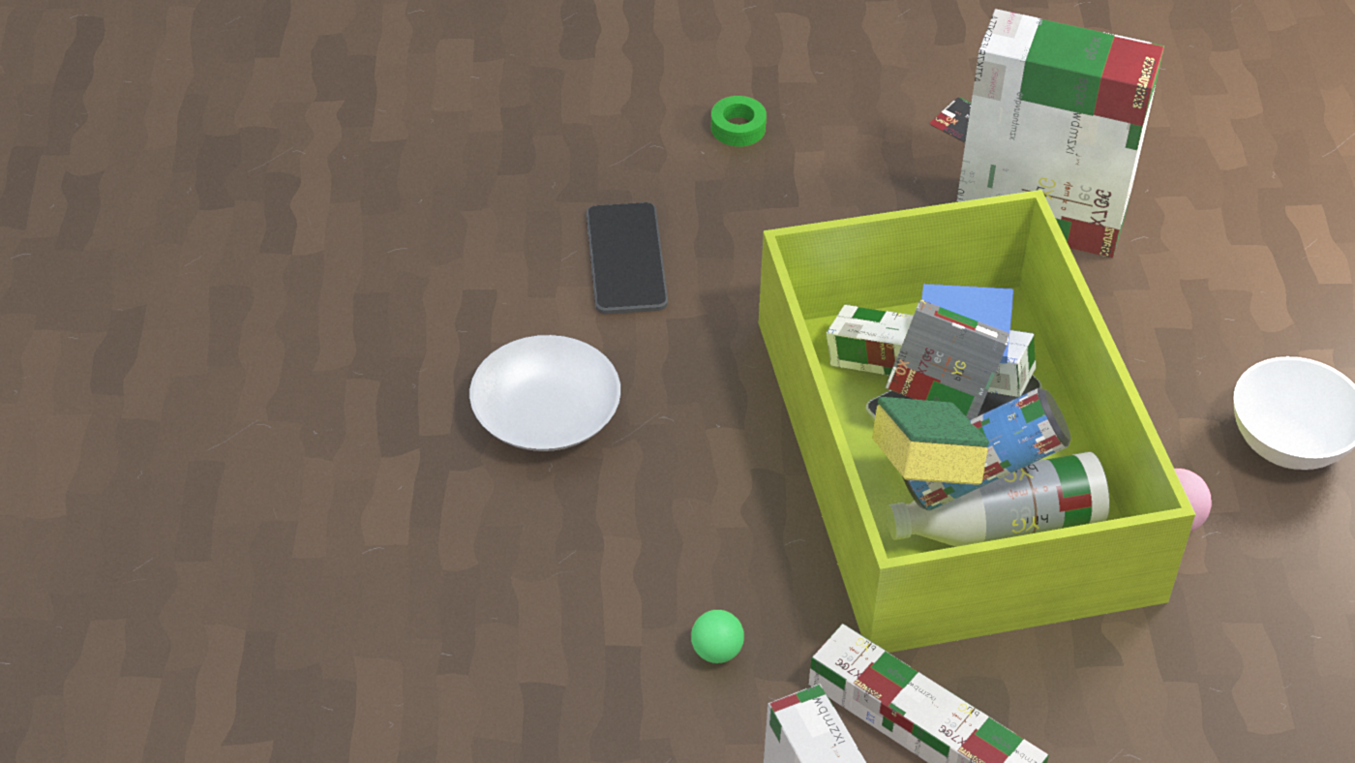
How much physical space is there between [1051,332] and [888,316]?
0.500 ft

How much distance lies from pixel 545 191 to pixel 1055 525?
2.053 feet

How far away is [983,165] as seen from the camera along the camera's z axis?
2.03 m

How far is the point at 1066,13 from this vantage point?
230.4 centimetres

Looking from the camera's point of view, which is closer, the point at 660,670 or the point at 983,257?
the point at 660,670

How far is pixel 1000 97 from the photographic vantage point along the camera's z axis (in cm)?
196.2

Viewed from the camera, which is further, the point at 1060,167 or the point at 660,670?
the point at 1060,167

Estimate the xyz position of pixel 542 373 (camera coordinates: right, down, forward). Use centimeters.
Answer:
(-12.3, -0.7, 194.8)

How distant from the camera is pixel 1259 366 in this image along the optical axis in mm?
1907

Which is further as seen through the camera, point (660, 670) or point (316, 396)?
point (316, 396)

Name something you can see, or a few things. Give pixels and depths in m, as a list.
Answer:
- ball (717, 636): 1.721 m
- bowl (1296, 412): 1.927 m

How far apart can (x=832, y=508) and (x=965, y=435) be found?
0.15 m

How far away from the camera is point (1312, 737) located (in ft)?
5.61

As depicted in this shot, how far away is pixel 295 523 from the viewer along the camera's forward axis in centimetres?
184.1

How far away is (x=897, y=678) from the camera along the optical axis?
1.70 meters

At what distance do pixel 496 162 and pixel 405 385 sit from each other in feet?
1.00

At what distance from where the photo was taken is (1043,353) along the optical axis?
1974mm

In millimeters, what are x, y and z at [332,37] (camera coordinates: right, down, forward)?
(-364, -363, 2267)
